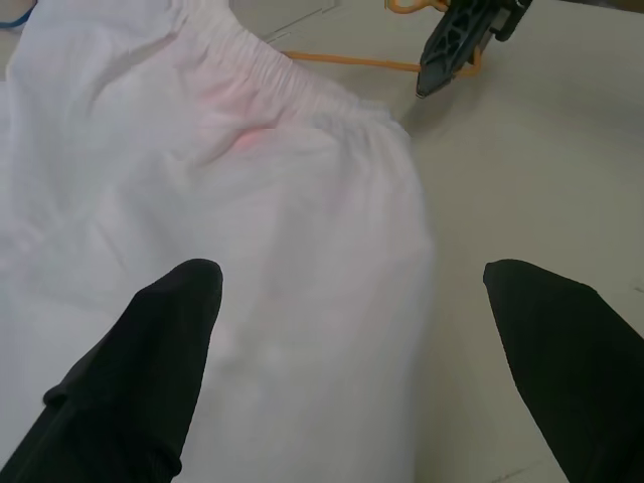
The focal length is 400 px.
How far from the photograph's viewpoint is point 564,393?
0.07 meters

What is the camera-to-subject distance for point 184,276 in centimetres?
8.4

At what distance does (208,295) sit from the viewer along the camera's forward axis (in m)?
0.09

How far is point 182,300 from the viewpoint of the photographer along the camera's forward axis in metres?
0.08

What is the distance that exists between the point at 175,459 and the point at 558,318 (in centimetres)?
7.3

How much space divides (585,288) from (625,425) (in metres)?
0.03

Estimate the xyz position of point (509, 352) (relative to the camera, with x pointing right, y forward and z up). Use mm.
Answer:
(43, 89, -25)

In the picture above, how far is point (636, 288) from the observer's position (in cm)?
19.7

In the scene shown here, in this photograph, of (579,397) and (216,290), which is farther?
(216,290)

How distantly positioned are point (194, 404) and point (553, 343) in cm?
7.1

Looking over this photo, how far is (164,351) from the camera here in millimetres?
67

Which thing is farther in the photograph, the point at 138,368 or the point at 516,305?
the point at 516,305

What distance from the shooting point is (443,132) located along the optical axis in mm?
297

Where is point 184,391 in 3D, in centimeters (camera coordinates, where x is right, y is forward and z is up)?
(-2.5, 7.3, -2.7)

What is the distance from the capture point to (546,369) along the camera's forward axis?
7.4cm

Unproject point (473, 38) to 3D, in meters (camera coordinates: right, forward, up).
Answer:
(0.098, 0.249, 0.132)

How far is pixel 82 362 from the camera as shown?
61mm

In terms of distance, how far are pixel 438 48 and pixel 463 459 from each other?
234mm

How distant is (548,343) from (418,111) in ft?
0.90
